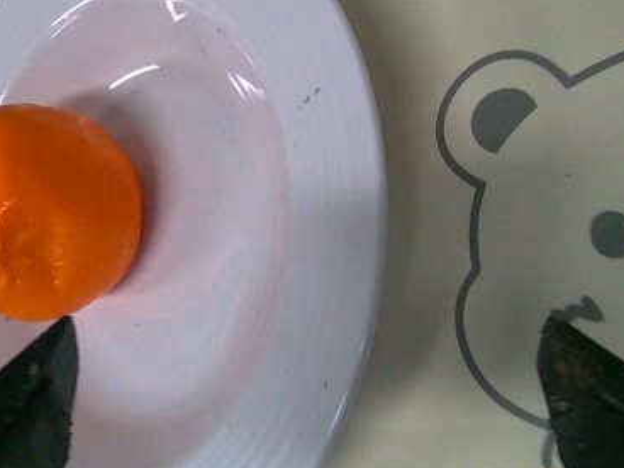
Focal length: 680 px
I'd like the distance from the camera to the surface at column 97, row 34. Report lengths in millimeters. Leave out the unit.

246

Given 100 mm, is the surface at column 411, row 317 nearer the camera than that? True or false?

false

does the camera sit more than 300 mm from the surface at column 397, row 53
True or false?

false

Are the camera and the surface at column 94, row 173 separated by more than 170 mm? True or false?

true

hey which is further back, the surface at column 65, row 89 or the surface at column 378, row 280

surface at column 65, row 89

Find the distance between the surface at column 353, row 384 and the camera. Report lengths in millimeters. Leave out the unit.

158

